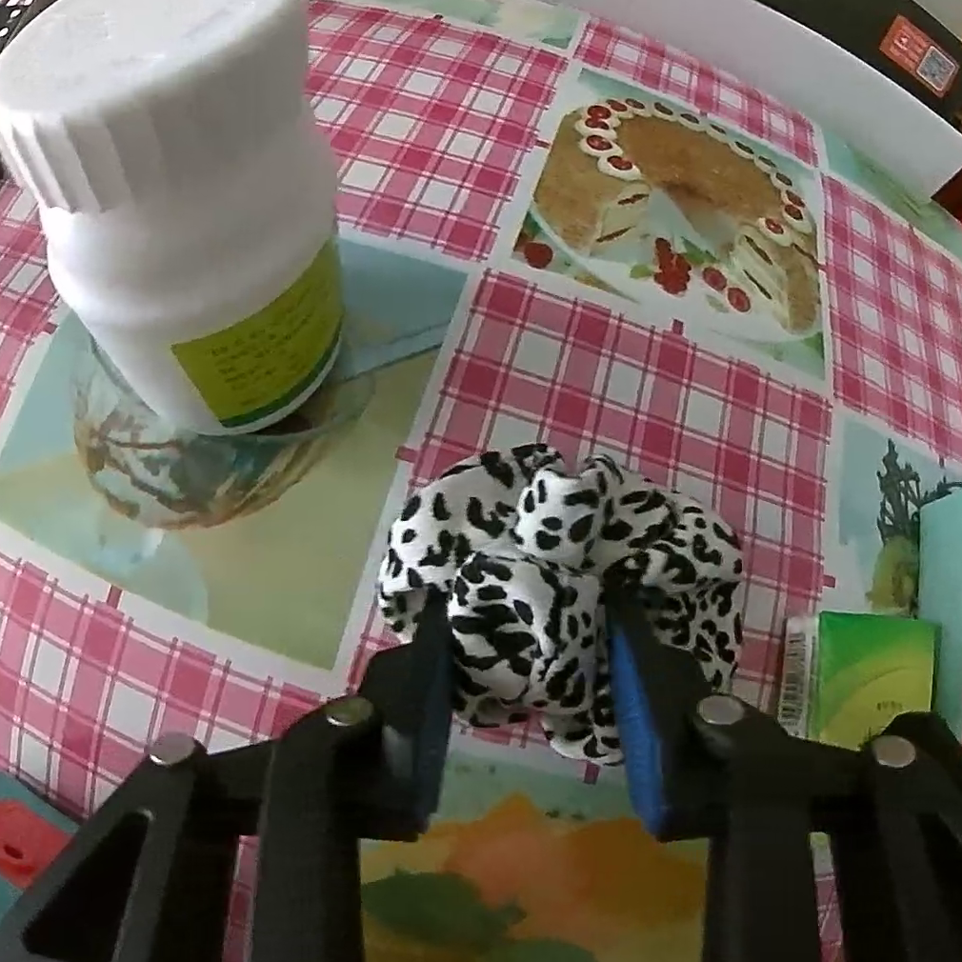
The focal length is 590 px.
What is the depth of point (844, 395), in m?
0.183
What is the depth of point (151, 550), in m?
0.120
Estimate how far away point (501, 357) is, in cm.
15.8
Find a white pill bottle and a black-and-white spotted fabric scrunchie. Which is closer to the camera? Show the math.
White pill bottle: at (150, 110), depth ≈ 4.8 cm
Black-and-white spotted fabric scrunchie: at (520, 535), depth ≈ 11.9 cm
Depths: 4.8 < 11.9
Closer: white pill bottle
